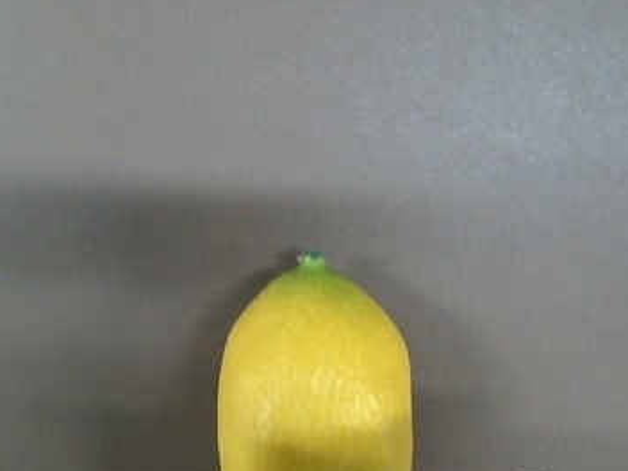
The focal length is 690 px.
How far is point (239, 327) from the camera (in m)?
0.20
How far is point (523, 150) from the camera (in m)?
0.23
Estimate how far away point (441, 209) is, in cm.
23.4
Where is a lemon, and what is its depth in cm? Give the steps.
Location: (314, 389)
Edge pixels: (218, 407), (411, 407)
Apparent span = 411 - 218 = 193 px
Real span ≈ 5.5 cm
Depth = focal length * real span / apparent span = 690 * 5.5 / 193 = 19.7 cm
